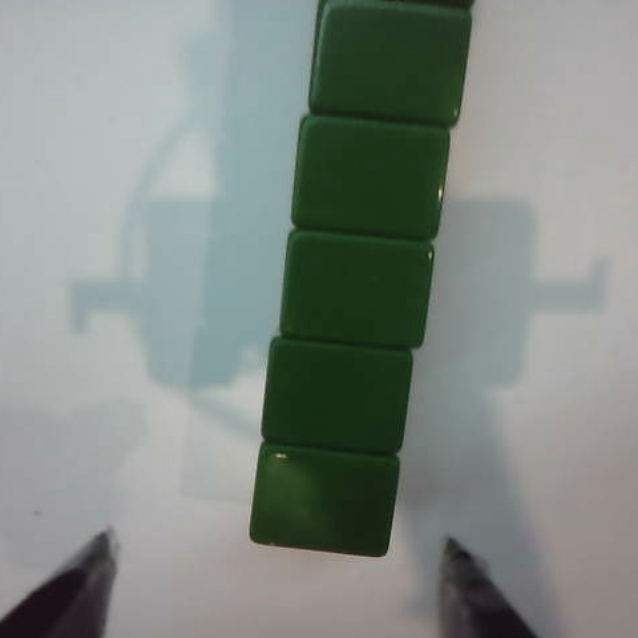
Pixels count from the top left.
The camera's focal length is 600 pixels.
Q: fingertips—the end tile seen at (324, 499) distance?
A: roughly 93 mm
